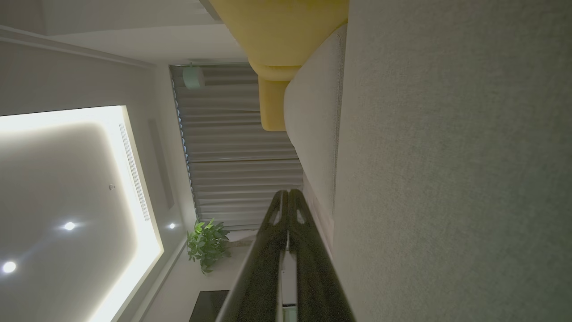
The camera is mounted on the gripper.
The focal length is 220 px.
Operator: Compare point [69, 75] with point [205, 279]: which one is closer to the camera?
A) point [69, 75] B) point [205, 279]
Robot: A)
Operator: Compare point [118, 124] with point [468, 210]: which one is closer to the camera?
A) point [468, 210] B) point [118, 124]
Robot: A)
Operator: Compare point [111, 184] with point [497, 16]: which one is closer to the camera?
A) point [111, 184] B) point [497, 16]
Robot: B)
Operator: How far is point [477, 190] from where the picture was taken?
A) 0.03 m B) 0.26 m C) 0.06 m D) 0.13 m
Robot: D)
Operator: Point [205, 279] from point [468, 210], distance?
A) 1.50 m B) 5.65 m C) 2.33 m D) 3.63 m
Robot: D)
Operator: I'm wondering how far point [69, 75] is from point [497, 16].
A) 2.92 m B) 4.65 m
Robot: A)
